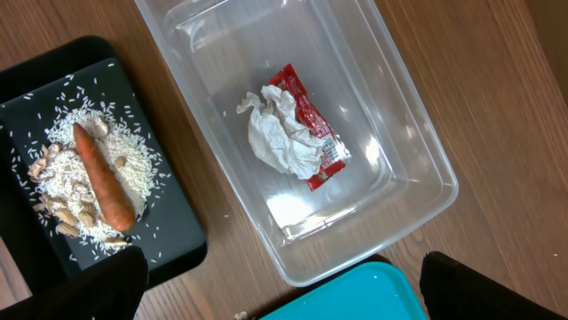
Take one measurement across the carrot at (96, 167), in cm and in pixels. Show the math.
Physical size: about 13.1 cm
Edge pixels: (74, 123), (127, 229)
Size in the image = sqrt((127 - 74)^2 + (229 - 123)^2) = 119 px
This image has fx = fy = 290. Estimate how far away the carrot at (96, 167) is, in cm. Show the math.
Distance from the camera = focal length * physical size / size in the image = 290 * 13.1 / 119 = 31.9 cm
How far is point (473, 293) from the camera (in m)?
0.070
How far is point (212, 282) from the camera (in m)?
0.354
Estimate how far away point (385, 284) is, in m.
0.373
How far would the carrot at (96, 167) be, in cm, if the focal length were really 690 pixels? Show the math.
Distance from the camera = focal length * physical size / size in the image = 690 * 13.1 / 119 = 76.0 cm
